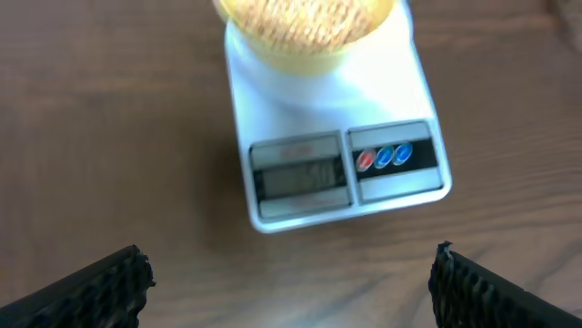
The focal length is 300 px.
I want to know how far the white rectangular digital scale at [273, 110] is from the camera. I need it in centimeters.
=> roughly 22.2 centimeters
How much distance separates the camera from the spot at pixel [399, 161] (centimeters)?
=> roughly 22.2 centimeters
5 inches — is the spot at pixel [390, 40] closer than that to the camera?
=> no
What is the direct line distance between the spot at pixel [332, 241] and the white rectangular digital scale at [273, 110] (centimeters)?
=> roughly 10.7 centimeters
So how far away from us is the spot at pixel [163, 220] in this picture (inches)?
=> roughly 8.6 inches
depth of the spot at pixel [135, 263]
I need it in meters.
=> roughly 0.091 meters
